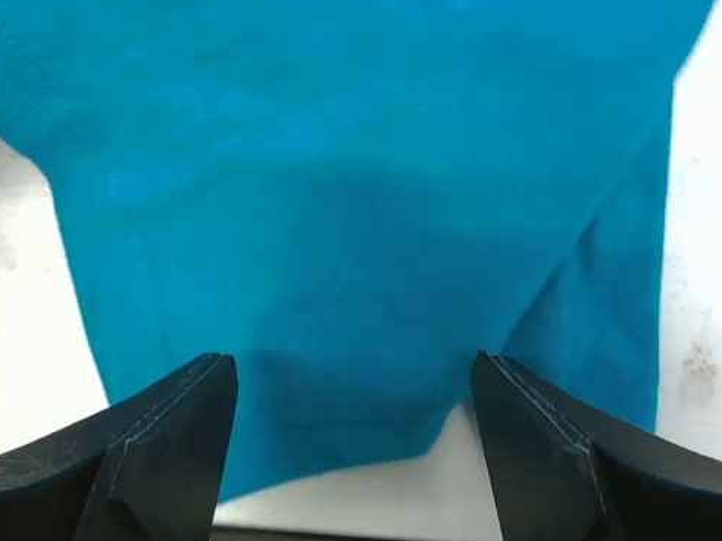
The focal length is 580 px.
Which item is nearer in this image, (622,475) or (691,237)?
(622,475)

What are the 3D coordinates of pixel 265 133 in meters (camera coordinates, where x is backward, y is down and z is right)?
(-0.152, -0.036, -0.025)

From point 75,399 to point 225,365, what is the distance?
74 millimetres

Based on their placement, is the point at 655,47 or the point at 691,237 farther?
the point at 691,237

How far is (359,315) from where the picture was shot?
160mm

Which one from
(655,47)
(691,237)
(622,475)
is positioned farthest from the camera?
(691,237)

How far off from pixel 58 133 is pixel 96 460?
116 mm

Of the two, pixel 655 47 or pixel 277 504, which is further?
pixel 277 504

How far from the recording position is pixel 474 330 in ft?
0.522

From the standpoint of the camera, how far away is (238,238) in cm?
16.2

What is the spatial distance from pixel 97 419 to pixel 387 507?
0.107m

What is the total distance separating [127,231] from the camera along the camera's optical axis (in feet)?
0.554

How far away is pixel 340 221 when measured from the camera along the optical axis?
154 millimetres

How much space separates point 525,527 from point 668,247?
3.81 inches

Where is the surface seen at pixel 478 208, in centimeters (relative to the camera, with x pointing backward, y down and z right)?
(-14.8, -1.6, 3.0)

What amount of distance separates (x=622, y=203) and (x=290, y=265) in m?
0.093

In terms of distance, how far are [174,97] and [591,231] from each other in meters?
0.119

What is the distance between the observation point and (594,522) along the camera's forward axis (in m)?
0.076

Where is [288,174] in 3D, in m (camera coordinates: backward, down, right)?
(-0.153, -0.025, -0.019)

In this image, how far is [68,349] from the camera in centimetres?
17.9

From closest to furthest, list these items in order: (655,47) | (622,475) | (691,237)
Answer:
(622,475)
(655,47)
(691,237)

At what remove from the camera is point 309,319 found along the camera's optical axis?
163 mm

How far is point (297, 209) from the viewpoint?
0.511ft
